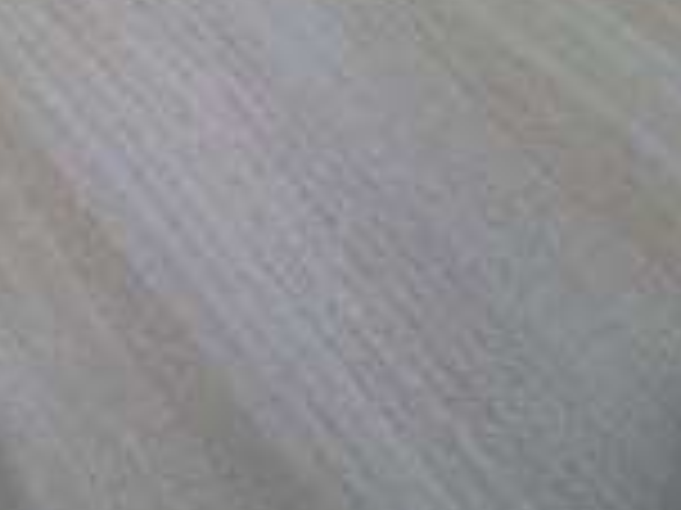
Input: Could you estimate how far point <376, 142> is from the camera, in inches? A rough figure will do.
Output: Around 5 in
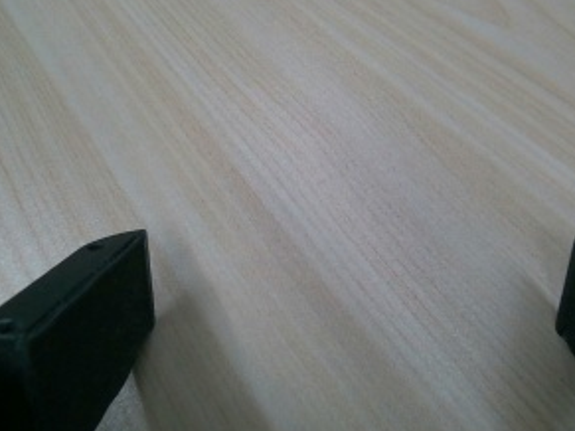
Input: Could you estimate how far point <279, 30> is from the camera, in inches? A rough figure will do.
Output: Around 6 in
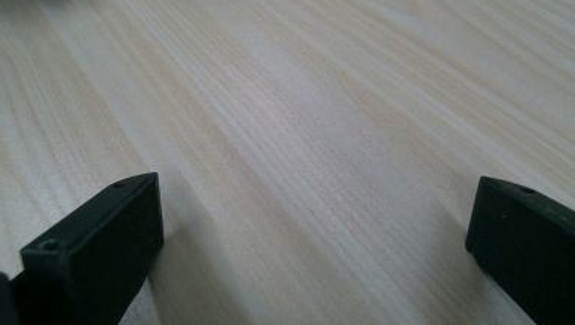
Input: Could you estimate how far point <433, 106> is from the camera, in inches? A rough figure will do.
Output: Around 5 in
